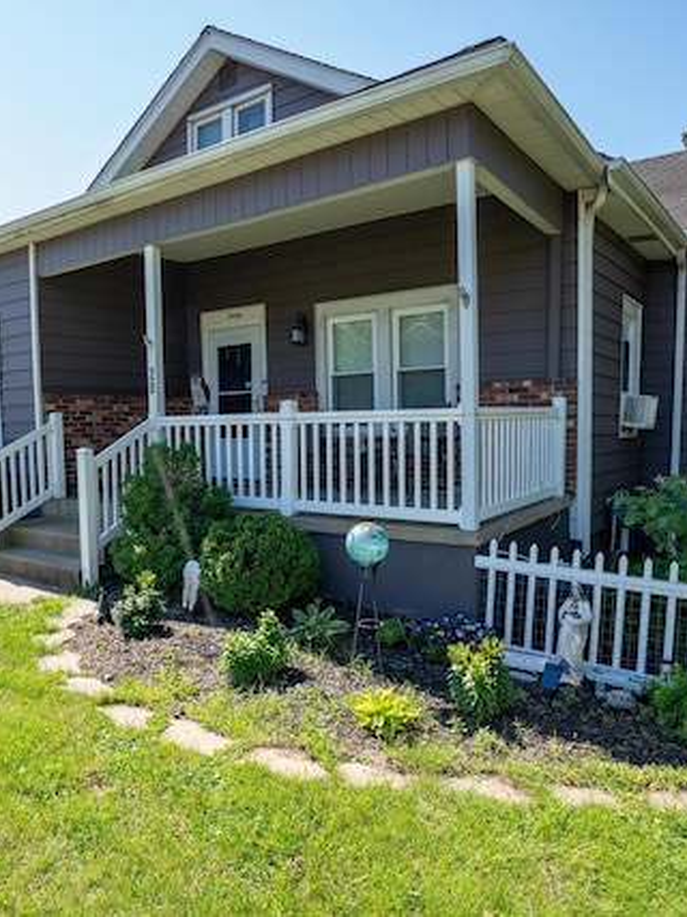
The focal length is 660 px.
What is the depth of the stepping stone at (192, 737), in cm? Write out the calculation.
Edge pixels: (168, 723), (225, 750)
Actual span ≈ 30.2 cm
Span in pixels = √((225 − 168)² + (750 − 723)²) = 63 px
Distance = focal length × actual span ÷ span in pixels = 660 × 30.2 ÷ 63 = 316.4 cm
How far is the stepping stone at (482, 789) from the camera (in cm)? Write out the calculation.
Edge pixels: (448, 779), (527, 798)
Actual span ≈ 33.8 cm
Span in pixels = √((527 − 448)² + (798 − 779)²) = 81 px
Distance = focal length × actual span ÷ span in pixels = 660 × 33.8 ÷ 81 = 275.4 cm
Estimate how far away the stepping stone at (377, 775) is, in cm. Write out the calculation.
Edge pixels: (337, 770), (408, 782)
Actual span ≈ 30.7 cm
Span in pixels = √((408 − 337)² + (782 − 770)²) = 72 px
Distance = focal length × actual span ÷ span in pixels = 660 × 30.7 ÷ 72 = 281.4 cm
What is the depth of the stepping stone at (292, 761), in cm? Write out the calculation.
Edge pixels: (248, 754), (327, 773)
Actual span ≈ 36.2 cm
Span in pixels = √((327 − 248)² + (773 − 754)²) = 81 px
Distance = focal length × actual span ÷ span in pixels = 660 × 36.2 ÷ 81 = 295.0 cm
